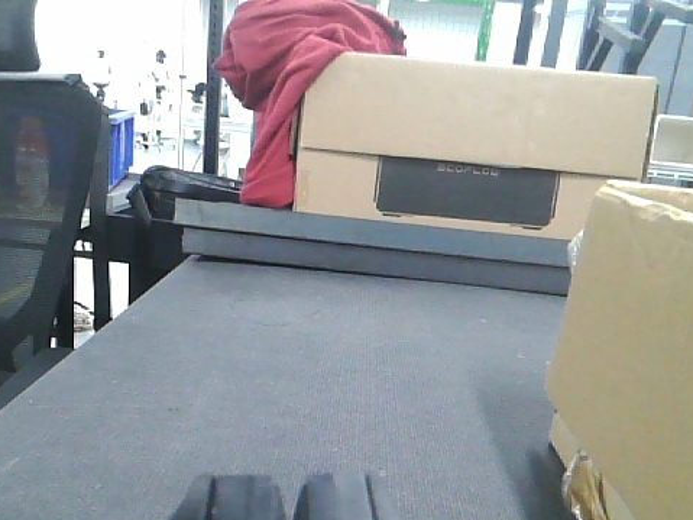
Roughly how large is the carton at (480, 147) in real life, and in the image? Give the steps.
True span ≈ 46.2 cm
Opposite edges: (299, 132), (646, 161)
Apparent span = √((646 − 299)² + (161 − 132)²) = 348 px
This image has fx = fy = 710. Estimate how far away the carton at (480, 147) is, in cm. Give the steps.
Distance from the camera = focal length × true span ÷ apparent span = 710 × 46.2 ÷ 348 = 94.3 cm
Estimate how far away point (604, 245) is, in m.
0.441
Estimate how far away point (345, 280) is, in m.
0.975
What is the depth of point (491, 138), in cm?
96.1
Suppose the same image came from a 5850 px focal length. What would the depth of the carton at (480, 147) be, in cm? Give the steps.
Distance from the camera = focal length × true span ÷ apparent span = 5850 × 46.2 ÷ 348 = 776.6 cm
